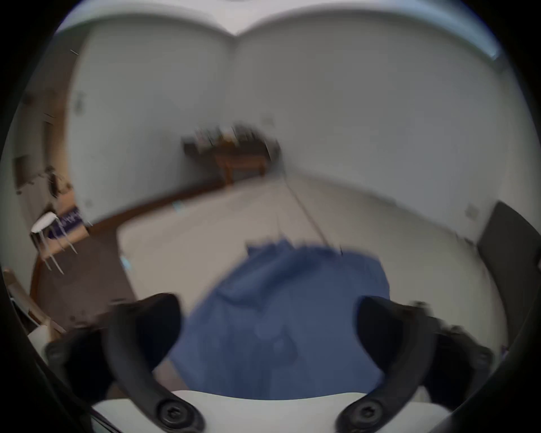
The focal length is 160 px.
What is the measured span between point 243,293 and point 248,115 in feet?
5.859

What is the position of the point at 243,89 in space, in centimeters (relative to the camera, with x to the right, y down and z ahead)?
(-30.7, -144.8, 142.2)

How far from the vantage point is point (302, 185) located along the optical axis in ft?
3.316

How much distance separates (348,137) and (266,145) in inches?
29.43

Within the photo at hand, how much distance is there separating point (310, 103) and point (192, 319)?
62.51 inches

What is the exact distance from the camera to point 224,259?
416 millimetres

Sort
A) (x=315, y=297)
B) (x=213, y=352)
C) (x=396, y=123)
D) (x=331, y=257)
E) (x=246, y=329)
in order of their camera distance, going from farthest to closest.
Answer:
1. (x=396, y=123)
2. (x=331, y=257)
3. (x=315, y=297)
4. (x=246, y=329)
5. (x=213, y=352)

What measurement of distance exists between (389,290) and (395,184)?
1.068 meters

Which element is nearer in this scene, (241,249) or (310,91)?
(241,249)

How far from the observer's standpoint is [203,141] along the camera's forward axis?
3.991ft

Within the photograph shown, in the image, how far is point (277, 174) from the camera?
1181 mm

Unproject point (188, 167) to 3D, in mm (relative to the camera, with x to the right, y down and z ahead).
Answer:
(-1047, -641, 1823)

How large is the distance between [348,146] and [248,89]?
124.0 cm

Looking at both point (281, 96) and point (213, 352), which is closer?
point (213, 352)

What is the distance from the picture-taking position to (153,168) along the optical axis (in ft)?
4.785

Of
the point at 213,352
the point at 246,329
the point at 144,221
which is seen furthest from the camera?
the point at 144,221

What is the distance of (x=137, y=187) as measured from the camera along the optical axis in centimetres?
137.7

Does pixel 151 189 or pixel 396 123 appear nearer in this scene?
pixel 396 123

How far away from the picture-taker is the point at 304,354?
0.721 ft

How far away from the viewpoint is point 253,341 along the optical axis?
23.8 cm

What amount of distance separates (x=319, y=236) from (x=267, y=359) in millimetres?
426

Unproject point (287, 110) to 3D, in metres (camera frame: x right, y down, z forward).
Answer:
(0.158, -1.011, 1.296)

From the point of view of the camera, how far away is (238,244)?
1.568 ft
